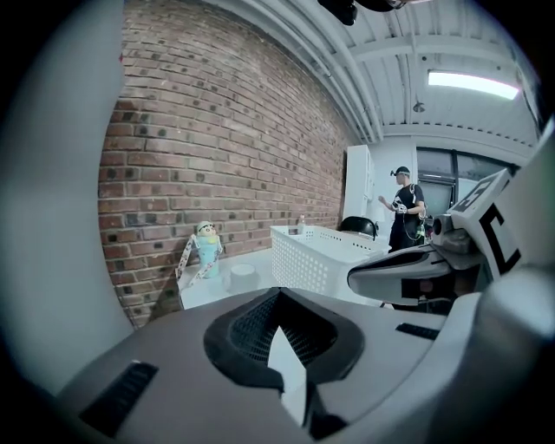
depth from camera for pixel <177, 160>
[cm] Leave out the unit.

43

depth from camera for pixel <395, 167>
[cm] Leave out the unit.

192

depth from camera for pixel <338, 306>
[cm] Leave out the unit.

7

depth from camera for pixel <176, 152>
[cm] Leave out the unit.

42

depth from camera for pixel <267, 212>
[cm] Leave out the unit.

82

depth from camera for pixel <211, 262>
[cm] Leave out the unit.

45

